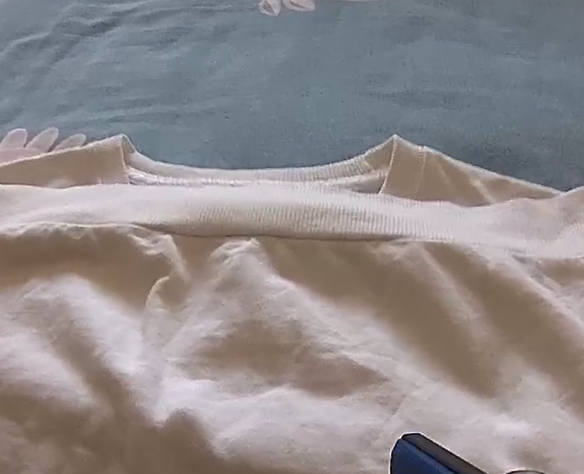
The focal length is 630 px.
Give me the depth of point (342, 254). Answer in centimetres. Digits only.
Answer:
25.6
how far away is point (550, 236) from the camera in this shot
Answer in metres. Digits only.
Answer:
0.265
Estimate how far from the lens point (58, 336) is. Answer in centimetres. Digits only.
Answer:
24.0
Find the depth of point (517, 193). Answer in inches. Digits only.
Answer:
11.6
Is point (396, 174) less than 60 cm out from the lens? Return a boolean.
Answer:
True
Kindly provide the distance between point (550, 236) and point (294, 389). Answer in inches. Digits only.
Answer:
5.3
